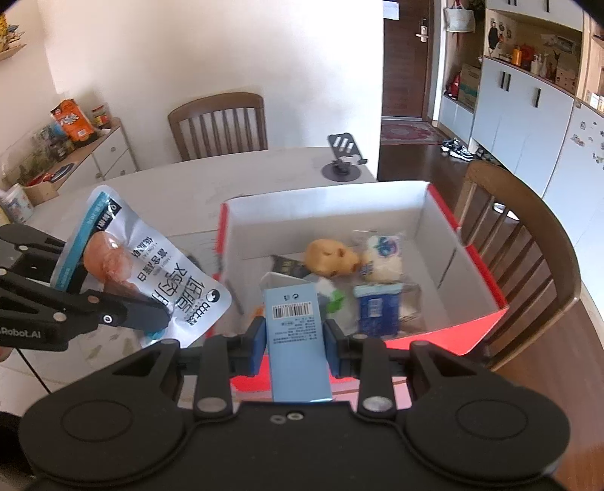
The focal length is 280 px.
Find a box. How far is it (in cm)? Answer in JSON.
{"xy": [324, 192], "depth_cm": 35.0}
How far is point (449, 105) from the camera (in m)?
2.22
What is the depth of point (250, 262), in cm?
40.9
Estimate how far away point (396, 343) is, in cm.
20.5
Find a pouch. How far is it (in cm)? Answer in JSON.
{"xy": [158, 271], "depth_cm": 14.6}
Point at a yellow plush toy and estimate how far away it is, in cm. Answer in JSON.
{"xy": [332, 257], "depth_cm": 32.9}
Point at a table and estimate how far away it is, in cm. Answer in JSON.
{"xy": [170, 196], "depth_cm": 56.9}
